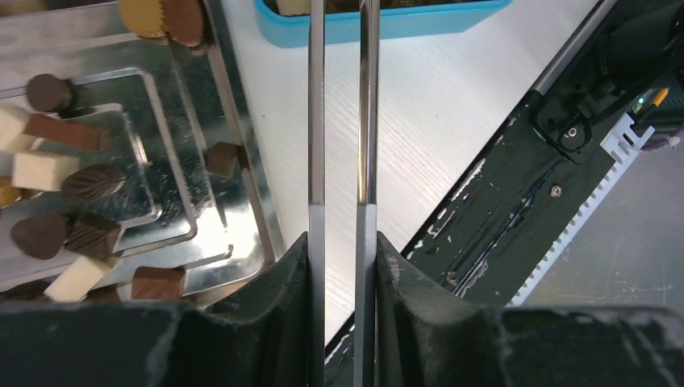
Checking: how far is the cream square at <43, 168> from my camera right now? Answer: Estimated at 23.1 centimeters.
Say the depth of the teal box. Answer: Maybe 24.2 centimeters.
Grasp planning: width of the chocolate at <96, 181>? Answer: About 2.3 centimeters across.
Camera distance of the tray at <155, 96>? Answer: 25.3 centimeters from the camera.
